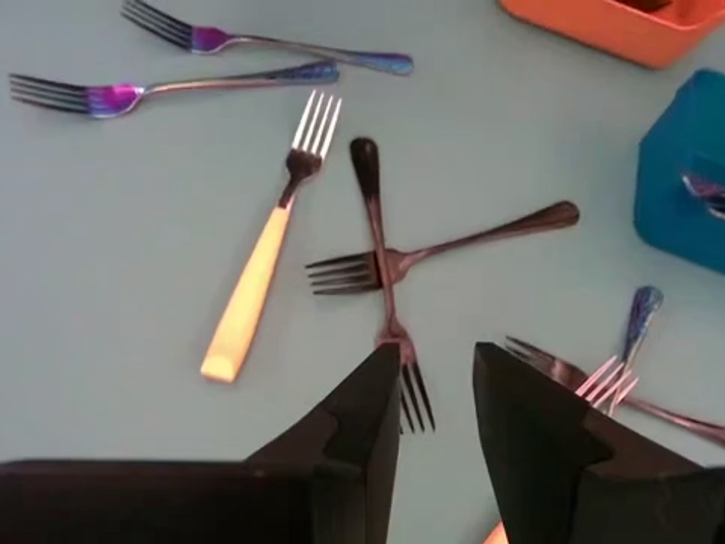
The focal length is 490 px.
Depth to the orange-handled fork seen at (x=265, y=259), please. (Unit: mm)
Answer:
about 295 millimeters
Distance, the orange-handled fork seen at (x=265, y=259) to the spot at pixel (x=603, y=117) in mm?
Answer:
about 304 millimeters
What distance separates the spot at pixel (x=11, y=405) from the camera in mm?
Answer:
about 255 millimeters
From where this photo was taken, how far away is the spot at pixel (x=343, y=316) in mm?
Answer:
about 299 millimeters
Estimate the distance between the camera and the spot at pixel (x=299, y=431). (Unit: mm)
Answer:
about 66 millimeters
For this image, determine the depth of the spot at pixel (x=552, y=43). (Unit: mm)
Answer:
about 420 millimeters
